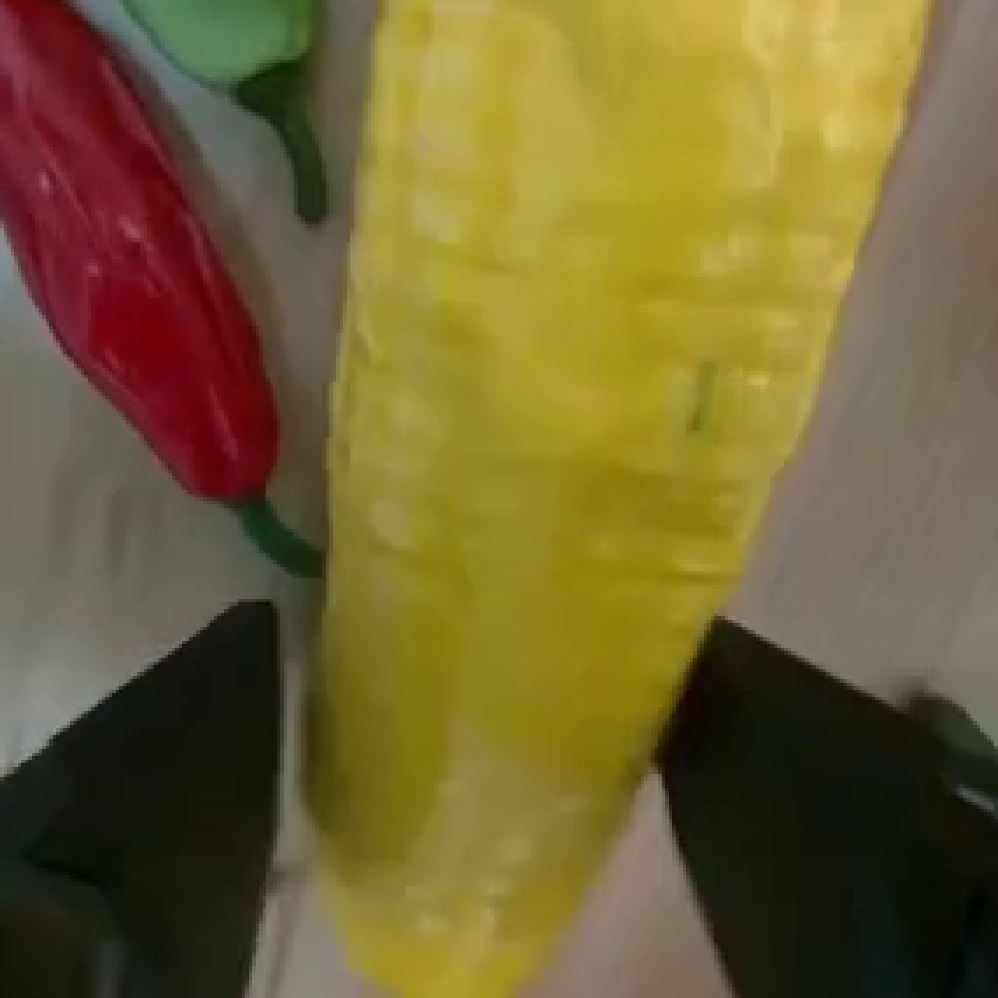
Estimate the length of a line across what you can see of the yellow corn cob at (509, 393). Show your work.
Real size ≈ 3.4 cm
Opposite edges: (336, 373), (802, 429)
Size in the image = √((802 - 336)² + (429 - 373)²) = 469 px
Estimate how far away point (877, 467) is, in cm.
11.3
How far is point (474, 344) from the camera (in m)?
0.08
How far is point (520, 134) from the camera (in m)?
0.07
